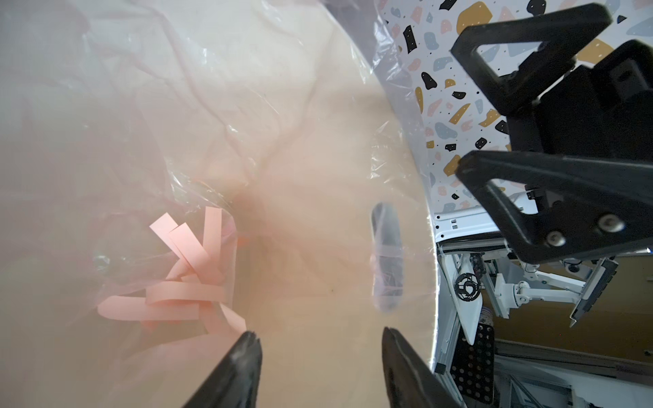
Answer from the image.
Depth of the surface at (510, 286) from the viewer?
About 102.1 centimeters
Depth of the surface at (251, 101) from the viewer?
About 17.6 centimeters
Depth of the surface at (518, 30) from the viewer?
About 13.2 centimeters
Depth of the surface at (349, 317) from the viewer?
About 20.4 centimeters
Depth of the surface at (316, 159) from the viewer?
About 20.7 centimeters
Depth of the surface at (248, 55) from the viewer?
About 14.4 centimeters
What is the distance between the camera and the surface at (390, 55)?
About 14.0 centimeters
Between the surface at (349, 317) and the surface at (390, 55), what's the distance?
About 19.1 centimeters
